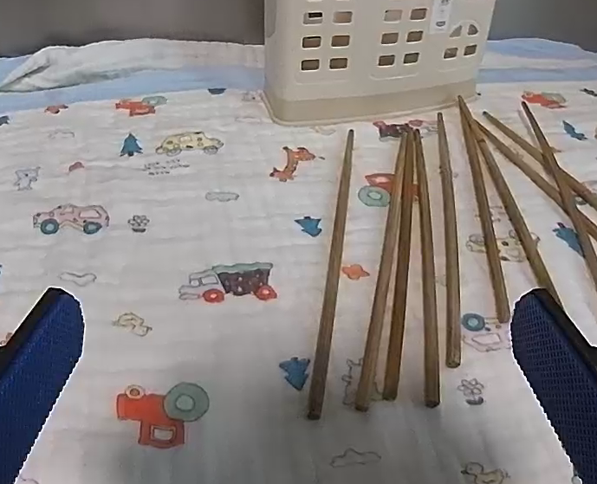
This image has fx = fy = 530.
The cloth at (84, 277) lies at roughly 29.7 cm from the camera.
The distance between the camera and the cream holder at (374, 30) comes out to 37.3 cm.
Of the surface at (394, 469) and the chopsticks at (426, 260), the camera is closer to the surface at (394, 469).
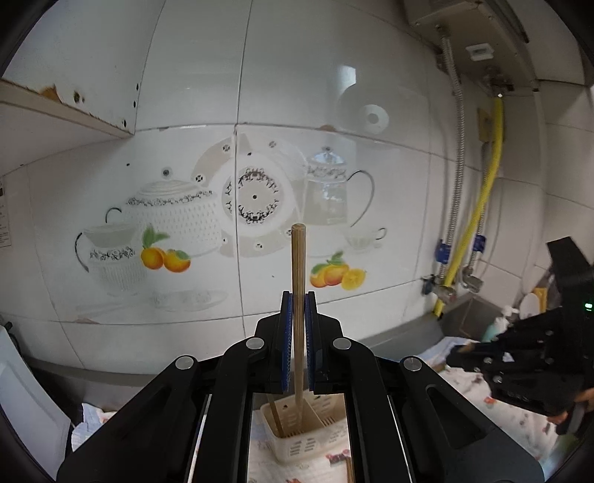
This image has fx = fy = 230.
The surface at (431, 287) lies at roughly 42.8 cm from the camera.
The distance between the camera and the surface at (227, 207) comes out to 25.7 cm.
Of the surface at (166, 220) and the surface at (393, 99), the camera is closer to the surface at (166, 220).
